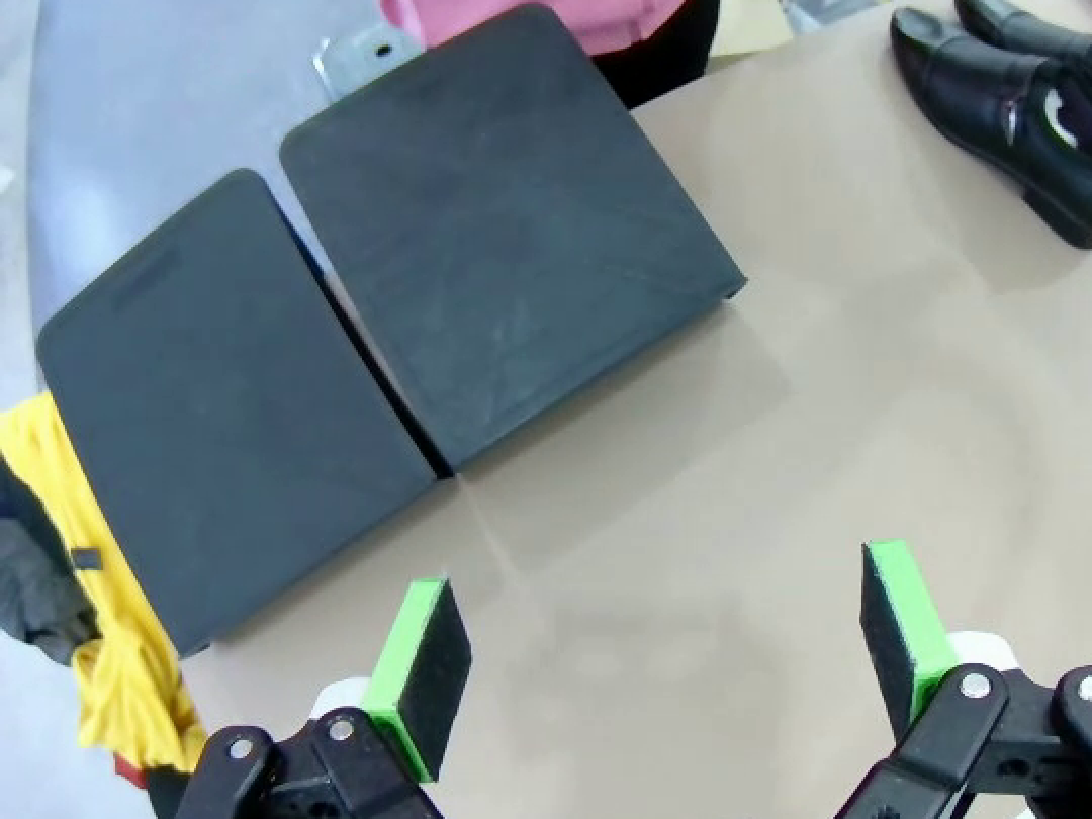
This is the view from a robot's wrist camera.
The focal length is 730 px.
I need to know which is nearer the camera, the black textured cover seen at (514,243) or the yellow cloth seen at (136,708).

the black textured cover

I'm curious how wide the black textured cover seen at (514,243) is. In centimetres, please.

approximately 21.1 cm

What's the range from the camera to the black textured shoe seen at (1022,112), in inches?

approximately 19.1 in

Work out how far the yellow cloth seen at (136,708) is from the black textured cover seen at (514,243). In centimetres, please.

approximately 84.7 cm

